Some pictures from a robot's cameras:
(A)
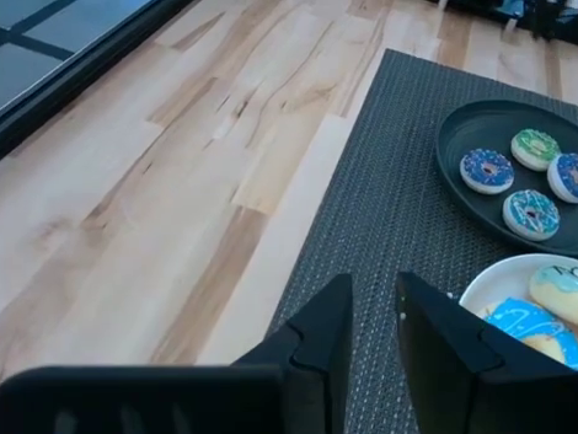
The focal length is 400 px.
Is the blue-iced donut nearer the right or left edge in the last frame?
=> right
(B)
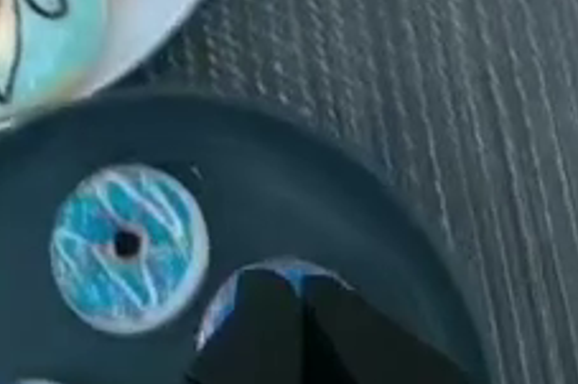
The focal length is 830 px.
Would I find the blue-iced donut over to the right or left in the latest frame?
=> left
